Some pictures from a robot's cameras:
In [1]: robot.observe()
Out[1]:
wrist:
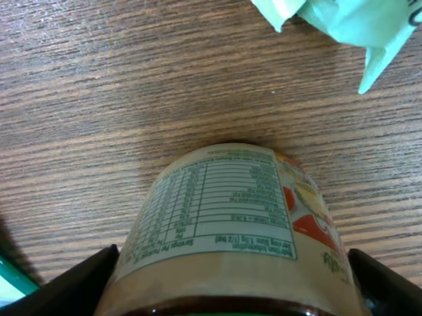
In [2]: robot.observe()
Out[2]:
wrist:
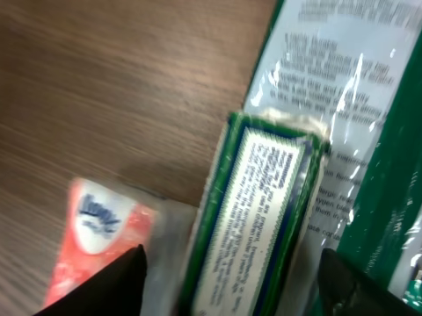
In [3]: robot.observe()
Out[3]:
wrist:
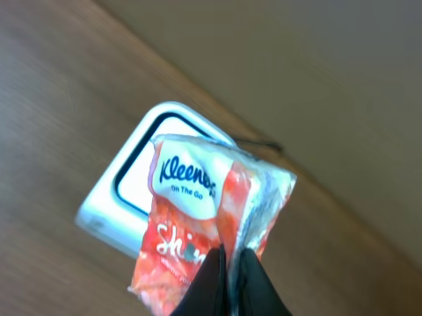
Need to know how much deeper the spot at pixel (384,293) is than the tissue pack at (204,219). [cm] 29 cm
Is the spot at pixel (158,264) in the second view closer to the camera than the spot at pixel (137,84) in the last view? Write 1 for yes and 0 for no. 1
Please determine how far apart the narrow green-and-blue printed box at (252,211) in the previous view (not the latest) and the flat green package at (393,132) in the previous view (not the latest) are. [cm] 6 cm
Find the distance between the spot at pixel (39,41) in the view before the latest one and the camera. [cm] 18 cm
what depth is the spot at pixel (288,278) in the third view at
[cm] 33 cm
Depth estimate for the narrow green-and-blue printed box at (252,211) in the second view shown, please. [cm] 8 cm
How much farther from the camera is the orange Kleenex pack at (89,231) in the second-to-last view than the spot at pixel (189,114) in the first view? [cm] 2 cm
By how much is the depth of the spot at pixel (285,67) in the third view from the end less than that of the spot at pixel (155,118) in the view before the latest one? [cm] 6 cm
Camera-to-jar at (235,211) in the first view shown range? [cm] 7 cm
